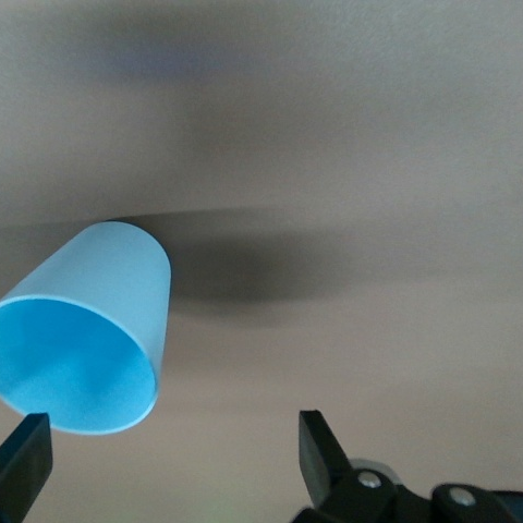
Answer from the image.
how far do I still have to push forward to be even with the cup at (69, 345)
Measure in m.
0.062 meters.
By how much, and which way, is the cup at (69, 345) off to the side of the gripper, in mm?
60 millimeters to the left.
